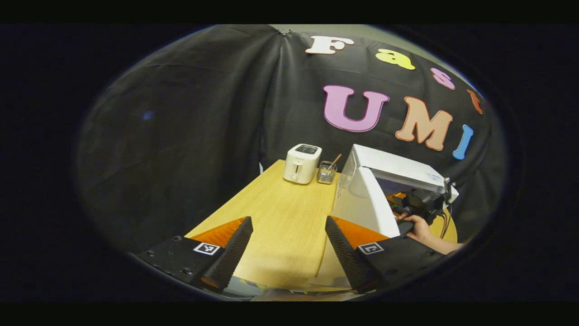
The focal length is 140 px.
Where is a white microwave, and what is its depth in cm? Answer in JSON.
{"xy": [389, 170], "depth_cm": 31.1}
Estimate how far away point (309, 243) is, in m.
0.328
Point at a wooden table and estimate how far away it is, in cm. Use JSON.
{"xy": [276, 213], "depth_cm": 42.2}
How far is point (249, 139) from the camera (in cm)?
70.8
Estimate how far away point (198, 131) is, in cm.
43.0
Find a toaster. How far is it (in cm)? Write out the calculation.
Position in the image: (301, 163)
Opposite edges: (286, 158), (316, 167)
Size in the image = sqrt((316 - 286)^2 + (167 - 158)^2) = 31 px
Physical size ≈ 12.6 cm
Distance = focal length * physical size / size in the image = 140 * 12.6 / 31 = 56.9 cm
